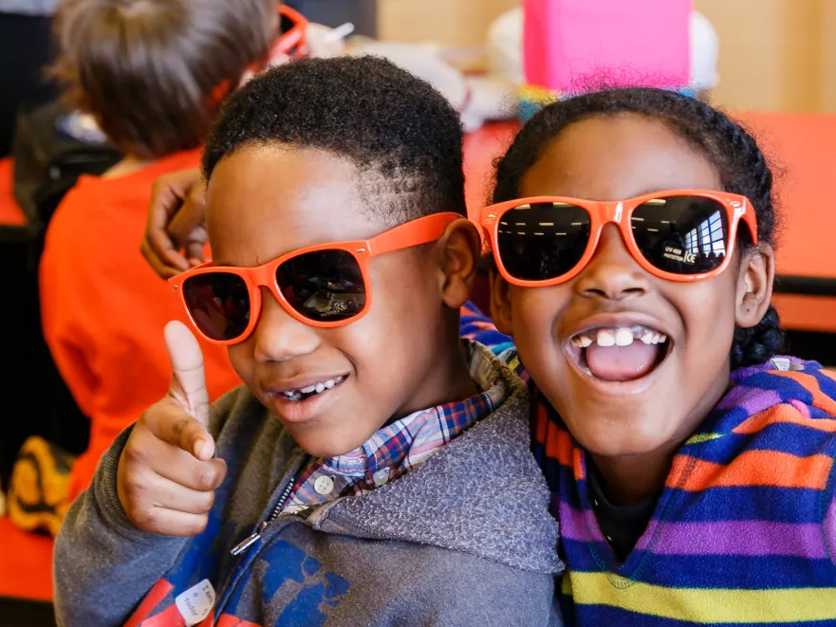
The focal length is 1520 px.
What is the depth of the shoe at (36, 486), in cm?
212.7
